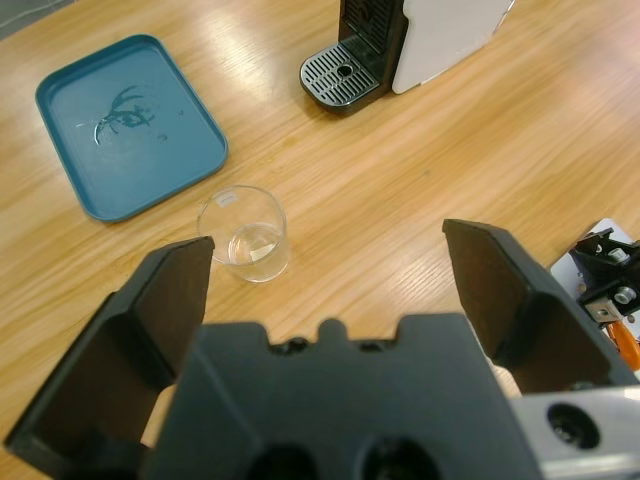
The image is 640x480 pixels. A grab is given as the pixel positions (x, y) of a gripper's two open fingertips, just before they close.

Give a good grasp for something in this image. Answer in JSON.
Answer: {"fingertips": [[258, 253], [272, 280]]}

